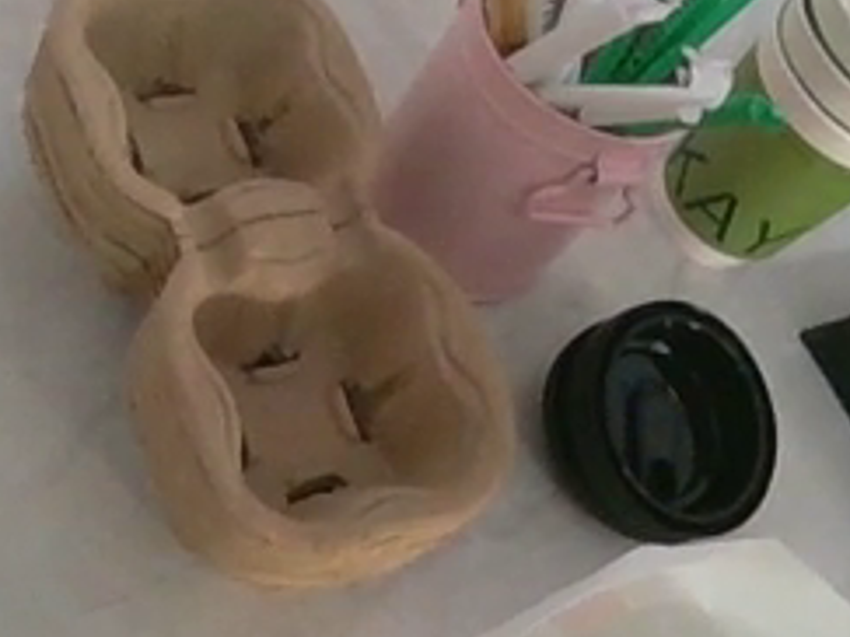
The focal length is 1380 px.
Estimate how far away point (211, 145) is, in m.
0.491
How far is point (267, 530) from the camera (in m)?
0.386
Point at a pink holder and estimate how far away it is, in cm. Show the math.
Pixel: (494, 176)
Endpoints: (409, 92), (589, 226)
Size in the image = sqrt((589 - 409)^2 + (226 - 92)^2) = 224 px
Actual size ≈ 8.3 cm
Distance = focal length * actual size / size in the image = 1380 * 8.3 / 224 = 51.1 cm
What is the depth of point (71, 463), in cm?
46.4
